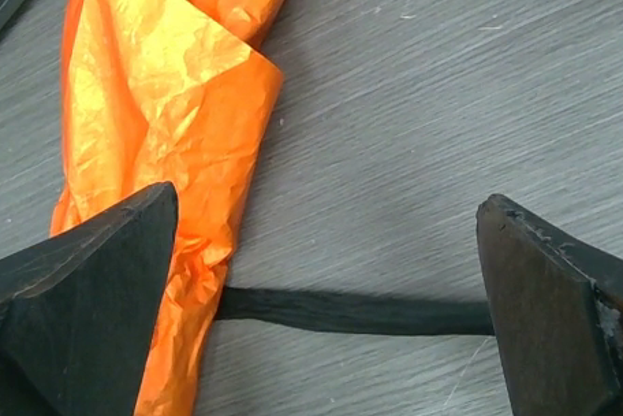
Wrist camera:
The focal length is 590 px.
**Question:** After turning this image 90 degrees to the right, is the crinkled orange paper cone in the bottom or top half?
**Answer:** top

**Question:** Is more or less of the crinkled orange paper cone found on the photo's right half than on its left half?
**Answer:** less

